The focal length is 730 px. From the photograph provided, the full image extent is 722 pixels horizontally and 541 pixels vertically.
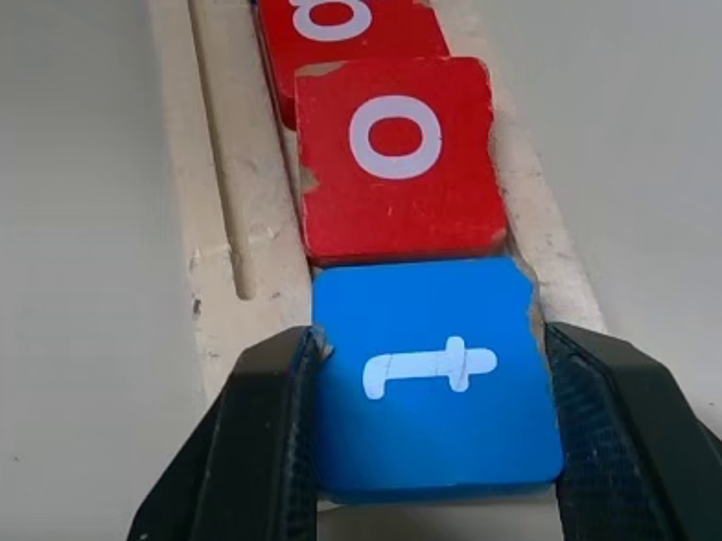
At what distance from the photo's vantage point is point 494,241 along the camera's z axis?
0.106 metres

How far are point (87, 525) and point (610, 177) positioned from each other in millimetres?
96

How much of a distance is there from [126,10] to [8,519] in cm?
9.4

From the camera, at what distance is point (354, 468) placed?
3.38 inches

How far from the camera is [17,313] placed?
109 millimetres

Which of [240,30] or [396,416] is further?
[240,30]

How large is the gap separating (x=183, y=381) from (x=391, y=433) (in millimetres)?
34

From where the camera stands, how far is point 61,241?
0.114 metres

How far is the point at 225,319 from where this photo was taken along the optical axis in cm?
10.8

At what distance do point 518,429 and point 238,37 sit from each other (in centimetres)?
8.8

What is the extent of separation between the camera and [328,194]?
4.28 inches

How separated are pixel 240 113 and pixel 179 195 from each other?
0.062ft

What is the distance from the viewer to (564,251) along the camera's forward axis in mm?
115

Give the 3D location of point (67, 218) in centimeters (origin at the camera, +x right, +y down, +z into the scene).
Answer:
(-4.7, -0.8, 11.6)

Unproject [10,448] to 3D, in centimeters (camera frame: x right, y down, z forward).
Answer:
(-4.8, 2.5, 10.0)

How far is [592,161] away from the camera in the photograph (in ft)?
0.407

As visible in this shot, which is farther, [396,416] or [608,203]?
[608,203]

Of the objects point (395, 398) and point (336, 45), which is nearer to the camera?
point (395, 398)

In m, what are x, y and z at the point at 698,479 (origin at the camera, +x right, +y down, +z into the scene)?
(0.030, 0.018, 0.064)

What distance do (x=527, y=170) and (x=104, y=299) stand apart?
71 mm

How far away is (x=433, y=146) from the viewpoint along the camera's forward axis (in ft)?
0.363
